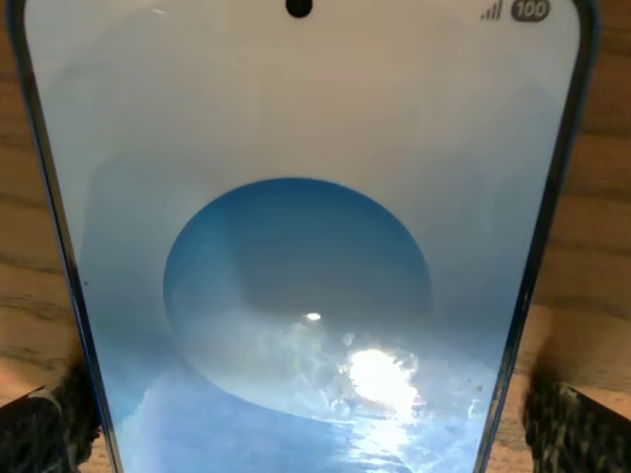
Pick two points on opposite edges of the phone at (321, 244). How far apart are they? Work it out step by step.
Real span ≈ 7.5 cm
Edges: (60, 244), (543, 244)
Span in the image = 543 − 60 = 483 px
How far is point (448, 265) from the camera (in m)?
0.072
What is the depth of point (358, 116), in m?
0.062
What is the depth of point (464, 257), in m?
0.071
